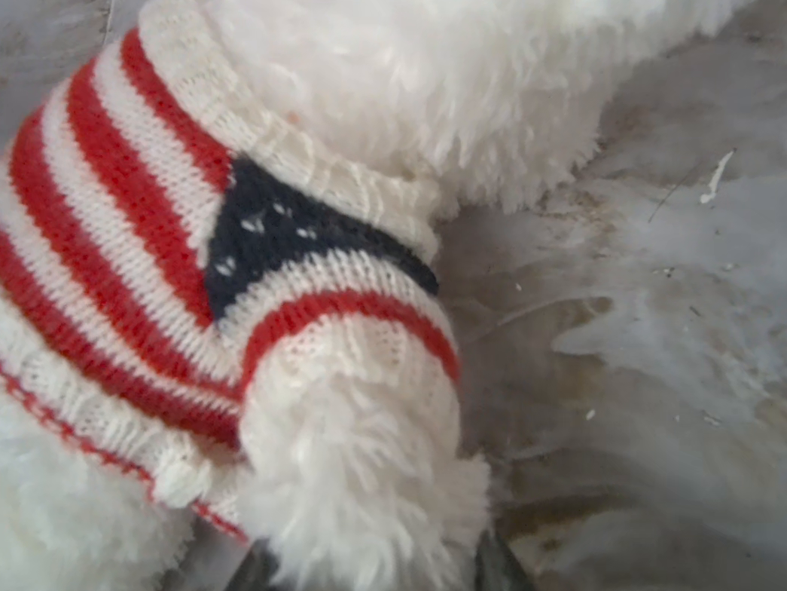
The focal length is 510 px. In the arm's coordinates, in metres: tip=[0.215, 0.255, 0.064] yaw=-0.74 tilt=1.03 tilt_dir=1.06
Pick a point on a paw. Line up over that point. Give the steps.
Paw: at (364, 489)
Where the gripper would land: (372, 560)
Offset right in the picture ~ 0.007 m
Offset up in the picture ~ 0.008 m
Picture right, in the arm's axes = (cos(yaw), sin(yaw)) = (cos(-0.74), sin(-0.74)) = (0.738, -0.674)
Picture up, in the arm's axes = (-sin(yaw), cos(yaw)) = (0.674, 0.738)
Move = offset right * picture right + offset up * picture up = 0.007 * (0.738, -0.674) + 0.008 * (0.674, 0.738) = (0.011, 0.001) m
Target = tip + move = (0.215, 0.255) + (0.011, 0.001) = (0.226, 0.256) m
Length of the move = sqrt(0.011**2 + 0.001**2) = 0.011 m
Lined up already (within 0.02 m)? 0.011 < 0.02, so yes
